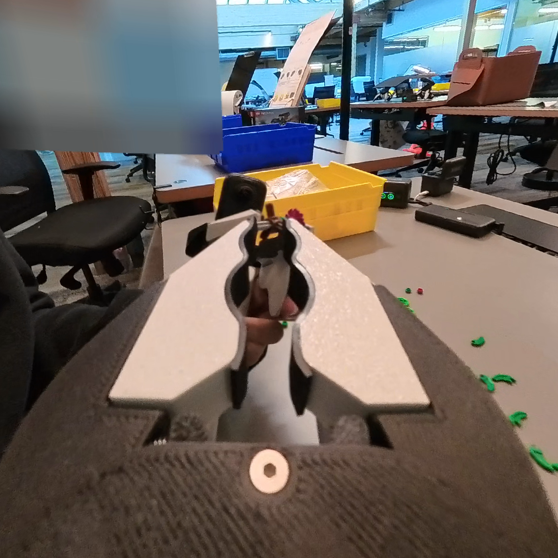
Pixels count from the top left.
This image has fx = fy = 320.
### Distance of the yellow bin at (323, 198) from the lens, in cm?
54.4

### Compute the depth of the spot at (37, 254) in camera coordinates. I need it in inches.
40.2

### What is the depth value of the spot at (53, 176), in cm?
385.7

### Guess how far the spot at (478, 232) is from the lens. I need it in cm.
56.7

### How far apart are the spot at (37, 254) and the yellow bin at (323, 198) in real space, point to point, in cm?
98.9

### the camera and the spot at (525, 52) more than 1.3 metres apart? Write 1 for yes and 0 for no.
1

